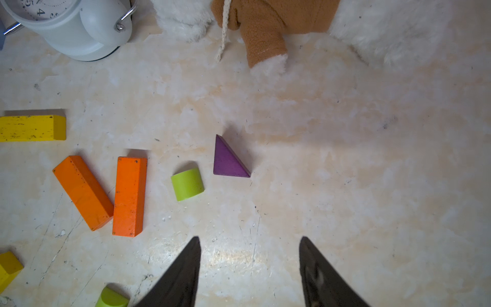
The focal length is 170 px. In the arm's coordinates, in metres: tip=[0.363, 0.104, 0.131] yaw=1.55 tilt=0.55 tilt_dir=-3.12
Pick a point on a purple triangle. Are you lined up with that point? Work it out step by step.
Purple triangle: pixel (228, 160)
Spot straight below the gripper: (249, 203)
Offset right in the image ≈ -0.024 m
Offset up in the image ≈ 0.050 m
Image right, in the arm's axes = (cos(yaw), sin(yaw)) = (cos(1.55), sin(1.55)) = (0.021, 1.000)
Image up, in the arm's axes = (-sin(yaw), cos(yaw)) = (-1.000, 0.021)
Move = offset right × image right + offset up × image up = -0.024 × (0.021, 1.000) + 0.050 × (-1.000, 0.021) = (-0.051, -0.023) m
Target = tip + move = (0.363, 0.104) + (-0.051, -0.023) = (0.312, 0.081) m
Distance to move = √((-0.051)² + (-0.023)²) = 0.056 m
Lined up (within 0.02 m)? 0.056 ≥ 0.02, so no
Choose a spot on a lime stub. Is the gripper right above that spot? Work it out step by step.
Lime stub: pixel (187, 184)
Spot straight below the gripper: (249, 203)
Offset right in the image ≈ -0.075 m
Offset up in the image ≈ 0.023 m
Image right, in the arm's axes = (cos(yaw), sin(yaw)) = (cos(1.55), sin(1.55)) = (0.021, 1.000)
Image up, in the arm's axes = (-sin(yaw), cos(yaw)) = (-1.000, 0.021)
Move = offset right × image right + offset up × image up = -0.075 × (0.021, 1.000) + 0.023 × (-1.000, 0.021) = (-0.025, -0.075) m
Target = tip + move = (0.363, 0.104) + (-0.025, -0.075) = (0.338, 0.029) m
Distance to move = √((-0.025)² + (-0.075)²) = 0.079 m
Lined up (within 0.02 m)? 0.079 ≥ 0.02, so no
